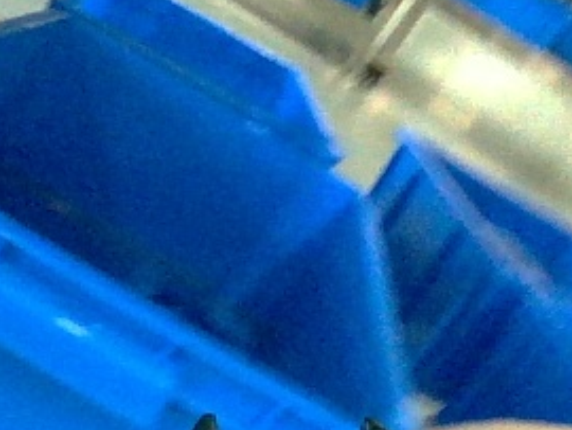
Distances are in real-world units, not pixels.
Give me the direct distance from the spot at x=367, y=289 to the spot at x=452, y=301.
Answer:
0.356 m
Quick one: the spot at x=223, y=267 nearer the lens than the spot at x=24, y=261?
Answer:
no
Who's farther from the camera here, the spot at x=54, y=267 or the spot at x=452, y=301?
Answer:
the spot at x=452, y=301
